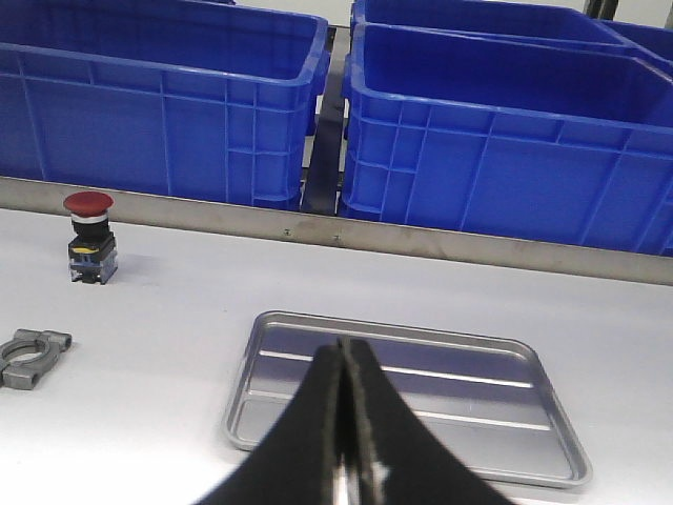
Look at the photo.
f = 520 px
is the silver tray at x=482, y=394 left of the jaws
no
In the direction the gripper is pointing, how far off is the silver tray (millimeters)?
roughly 232 millimeters
